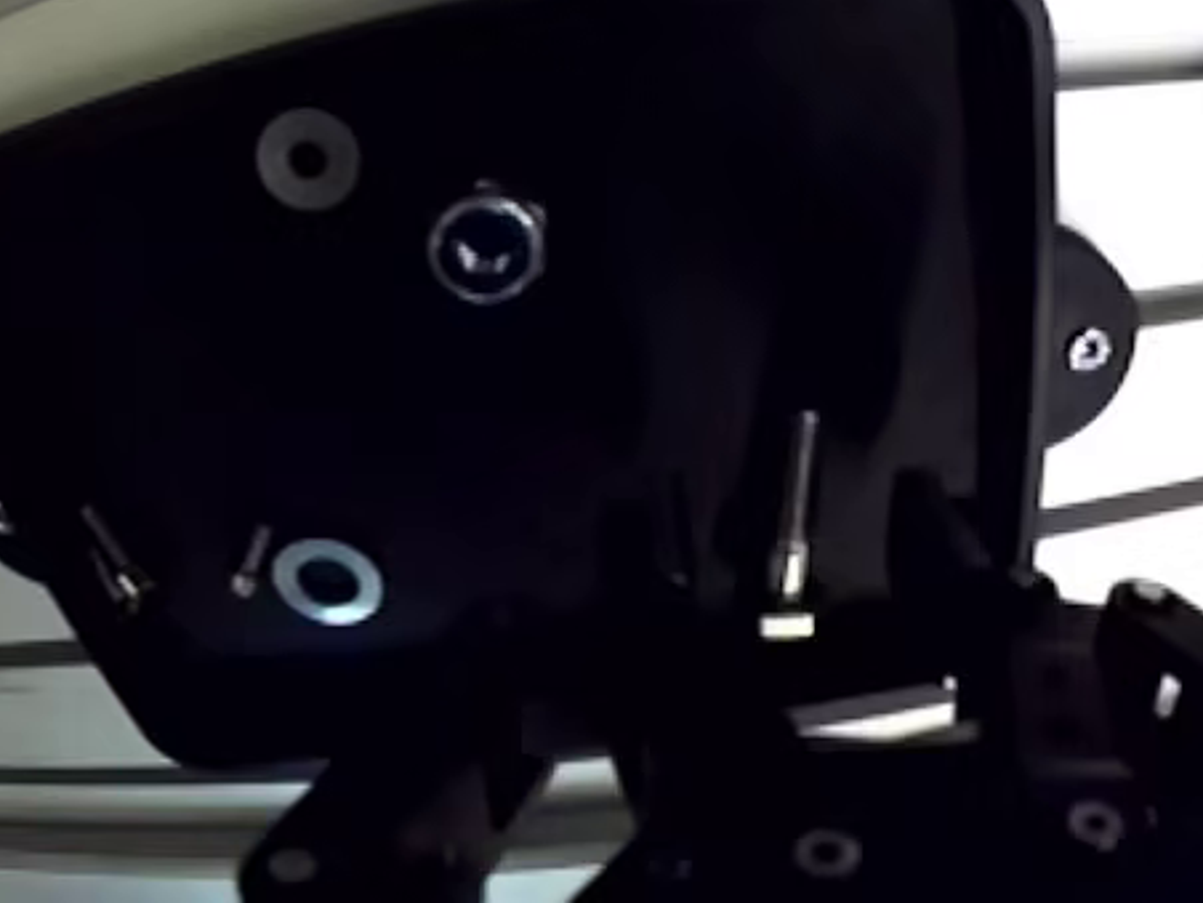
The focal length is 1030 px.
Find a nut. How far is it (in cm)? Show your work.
Pixel: (485, 246)
Endpoints: (431, 230), (542, 267)
Size in pixels = sqrt((542 - 431)^2 + (267 - 230)^2) = 117 px
Real size ≈ 1.8 cm
Distance = focal length * real size / size in pixels = 1030 * 1.8 / 117 = 15.8 cm
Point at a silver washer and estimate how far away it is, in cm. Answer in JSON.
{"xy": [328, 579], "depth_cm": 20.1}
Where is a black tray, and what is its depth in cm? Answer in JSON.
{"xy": [634, 198], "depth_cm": 16.0}
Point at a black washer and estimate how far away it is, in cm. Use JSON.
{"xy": [304, 161], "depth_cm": 15.7}
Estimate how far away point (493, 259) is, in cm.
15.9
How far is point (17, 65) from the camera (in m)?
0.150
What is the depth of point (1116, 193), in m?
0.166
